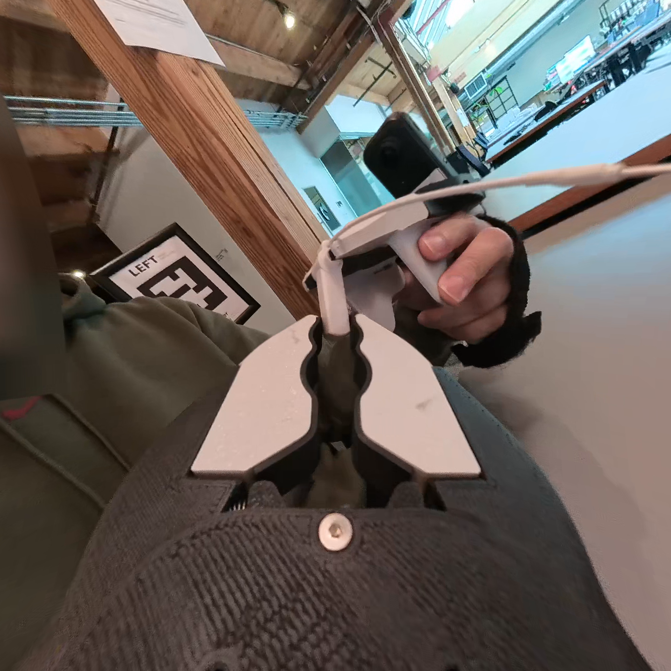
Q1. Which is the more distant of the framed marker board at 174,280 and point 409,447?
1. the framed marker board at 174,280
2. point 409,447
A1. 1

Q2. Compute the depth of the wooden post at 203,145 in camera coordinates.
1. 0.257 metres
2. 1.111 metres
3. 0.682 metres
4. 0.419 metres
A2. 3

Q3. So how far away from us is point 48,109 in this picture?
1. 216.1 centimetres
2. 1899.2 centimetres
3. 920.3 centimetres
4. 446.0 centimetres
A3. 1

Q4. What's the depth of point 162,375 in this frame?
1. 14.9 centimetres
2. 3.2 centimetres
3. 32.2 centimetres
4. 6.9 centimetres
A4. 3

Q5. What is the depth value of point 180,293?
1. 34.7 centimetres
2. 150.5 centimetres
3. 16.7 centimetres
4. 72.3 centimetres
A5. 4

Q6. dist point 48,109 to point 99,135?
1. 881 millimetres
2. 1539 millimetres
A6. 1

